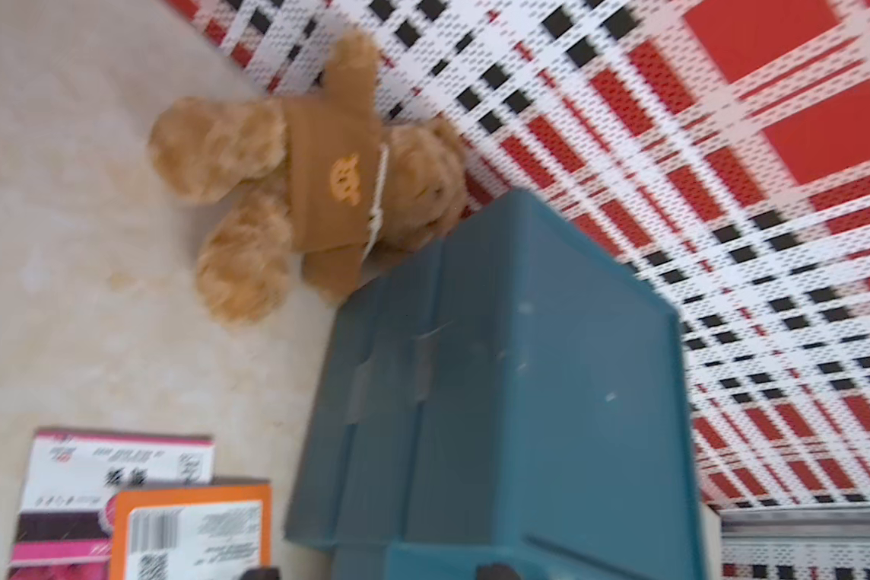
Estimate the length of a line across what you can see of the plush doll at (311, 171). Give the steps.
Real span ≈ 16.1 cm
Endpoints: (281, 97), (357, 285)
Span in pixels = √((357 − 281)² + (285 − 97)²) = 203 px
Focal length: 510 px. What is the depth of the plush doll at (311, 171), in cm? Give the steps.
Depth = focal length × real span ÷ span in pixels = 510 × 16.1 ÷ 203 = 40.4 cm
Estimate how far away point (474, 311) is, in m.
0.31
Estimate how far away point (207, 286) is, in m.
0.36
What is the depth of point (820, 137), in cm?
39.9
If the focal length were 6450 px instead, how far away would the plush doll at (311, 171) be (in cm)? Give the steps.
Depth = focal length × real span ÷ span in pixels = 6450 × 16.1 ÷ 203 = 511.6 cm
